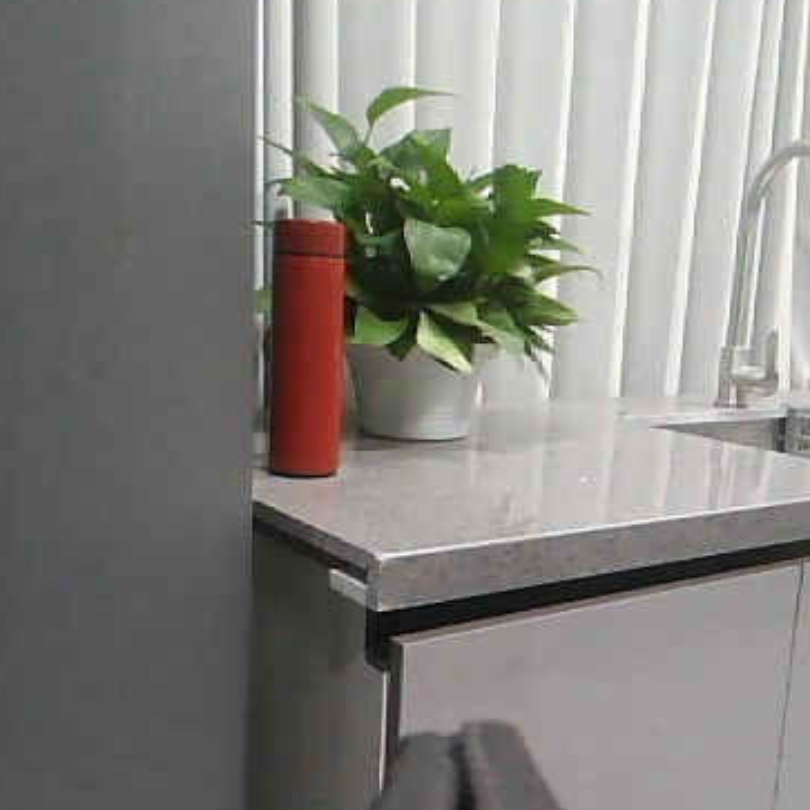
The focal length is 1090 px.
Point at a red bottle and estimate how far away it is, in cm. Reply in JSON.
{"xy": [306, 355], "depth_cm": 102.0}
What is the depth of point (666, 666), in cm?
100.5
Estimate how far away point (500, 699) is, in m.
0.893
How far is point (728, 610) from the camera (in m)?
1.046
